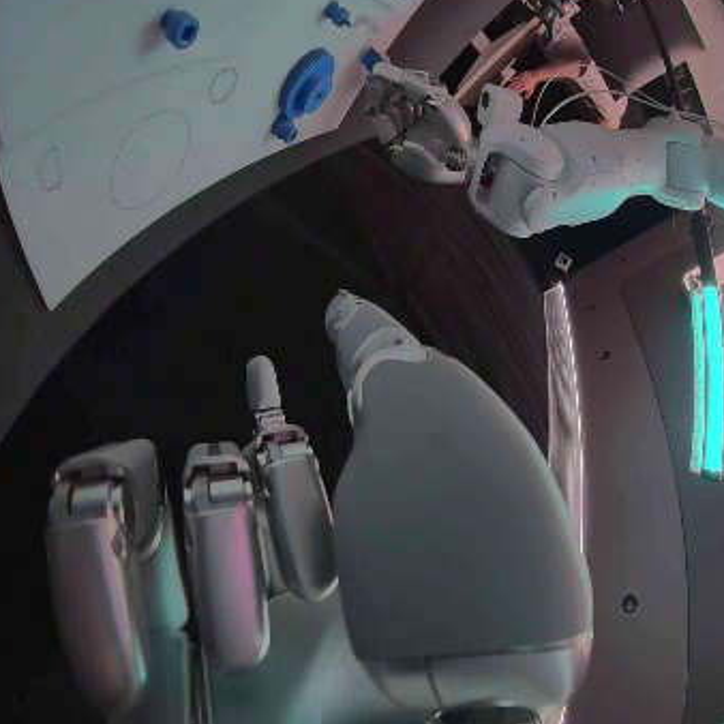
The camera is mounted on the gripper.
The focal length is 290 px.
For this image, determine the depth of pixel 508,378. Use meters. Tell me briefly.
The depth of pixel 508,378 is 1.477 meters.
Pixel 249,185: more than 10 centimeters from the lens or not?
yes
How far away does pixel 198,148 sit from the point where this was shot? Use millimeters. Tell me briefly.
The distance between the lens and pixel 198,148 is 183 millimeters.
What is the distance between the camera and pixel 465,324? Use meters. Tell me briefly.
Along the camera's viewing axis, pixel 465,324 is 1.289 meters out.
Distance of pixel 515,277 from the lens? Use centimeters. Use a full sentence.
From where the picture was taken, pixel 515,277 is about 212.1 centimeters away.
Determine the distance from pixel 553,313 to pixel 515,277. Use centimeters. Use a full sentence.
The real-world distance between pixel 553,313 and pixel 515,277 is approximately 73.1 centimeters.
